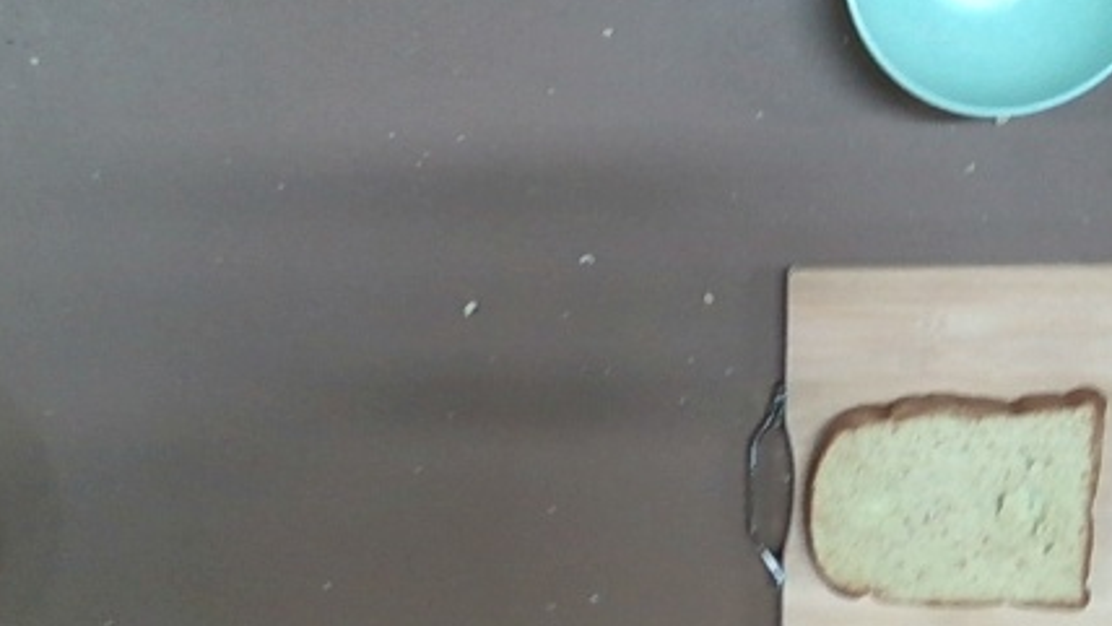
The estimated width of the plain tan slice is 14.1 cm.
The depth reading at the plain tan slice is 50.9 cm.
